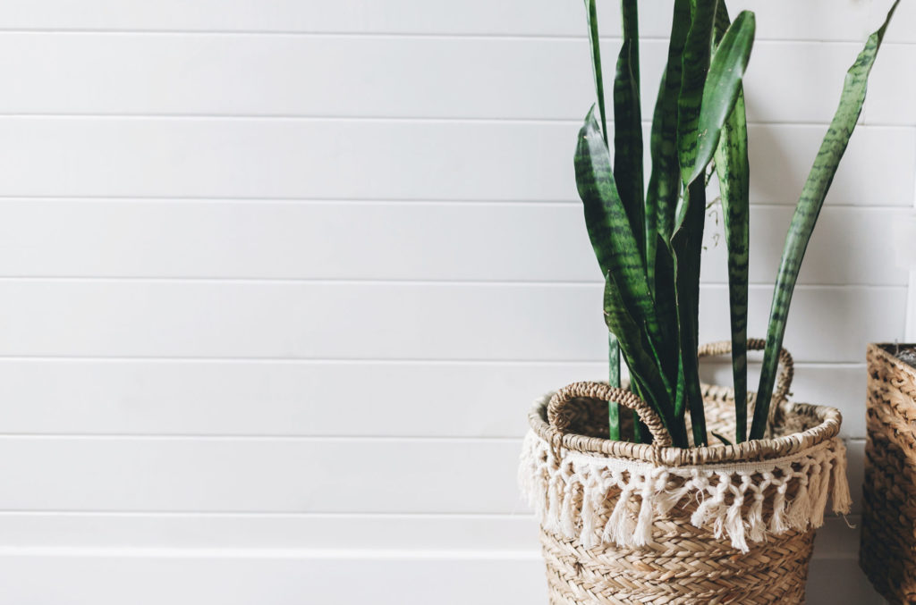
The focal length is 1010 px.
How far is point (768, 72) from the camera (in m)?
1.243
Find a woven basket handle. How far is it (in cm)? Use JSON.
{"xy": [606, 395], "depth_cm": 102.2}
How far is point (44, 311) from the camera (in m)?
1.306
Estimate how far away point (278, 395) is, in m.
1.313
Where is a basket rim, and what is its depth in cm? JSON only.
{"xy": [696, 453], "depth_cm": 97.4}
